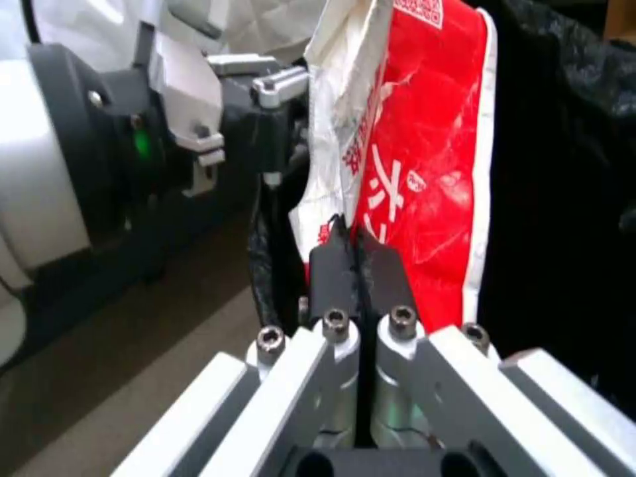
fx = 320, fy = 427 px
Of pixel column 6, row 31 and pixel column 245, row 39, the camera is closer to pixel column 6, row 31.
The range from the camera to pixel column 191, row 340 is 64.4 cm.
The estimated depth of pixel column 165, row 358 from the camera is 63.8 cm.
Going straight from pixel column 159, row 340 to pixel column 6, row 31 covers 46.2 cm.
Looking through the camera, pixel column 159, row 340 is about 64.7 cm away.
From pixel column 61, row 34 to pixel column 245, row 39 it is 19.2 cm.
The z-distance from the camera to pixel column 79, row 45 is 32.4 cm.
